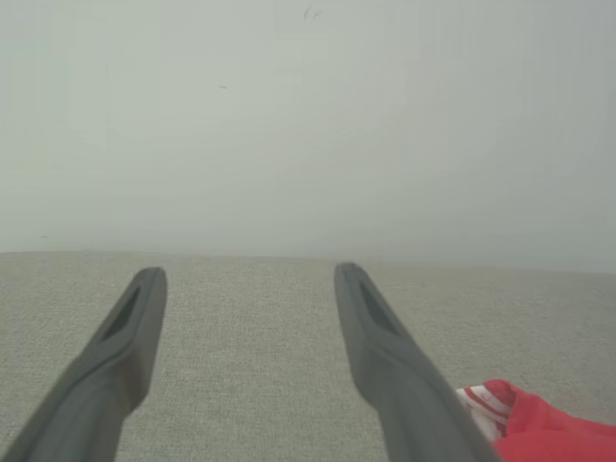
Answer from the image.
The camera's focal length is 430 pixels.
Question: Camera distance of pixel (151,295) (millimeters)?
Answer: I'd estimate 91 mm.

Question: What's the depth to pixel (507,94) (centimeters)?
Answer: Roughly 60.3 cm from the viewpoint.

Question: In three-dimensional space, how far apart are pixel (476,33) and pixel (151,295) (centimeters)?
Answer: They're about 59.9 cm apart.

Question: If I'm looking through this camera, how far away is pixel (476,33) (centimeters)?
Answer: About 56.6 cm from the camera.

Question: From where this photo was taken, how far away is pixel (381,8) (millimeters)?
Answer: It's 543 mm away.

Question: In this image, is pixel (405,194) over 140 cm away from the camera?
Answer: no

